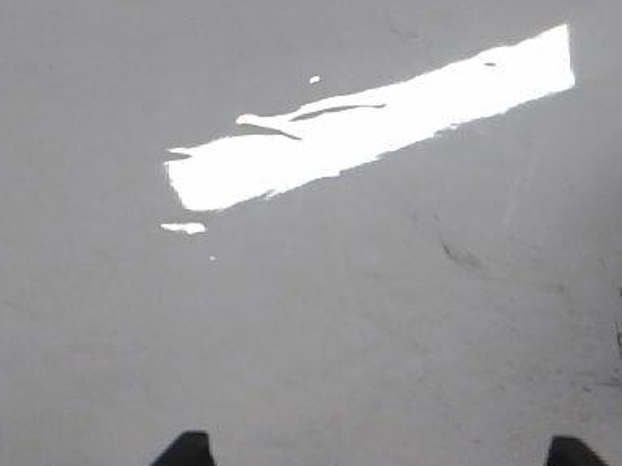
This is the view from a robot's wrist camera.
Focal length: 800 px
Query: what is distance of the spot at pixel (481, 93) to the camera
I need it in inches. Return JSON.
Result: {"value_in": 9.4}
Query: Has the spot at pixel (99, 356) got more than 10 inches of space between it and the camera? Return JSON.
Result: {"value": false}
Query: Please tell me the depth of the spot at pixel (203, 28) as seen from the camera. I need it in inches. Return JSON.
Result: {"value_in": 9.5}
Query: Looking at this photo, is the spot at pixel (328, 463) or the spot at pixel (410, 143) farther from where the picture was taken? Return JSON.
Result: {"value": "spot at pixel (410, 143)"}
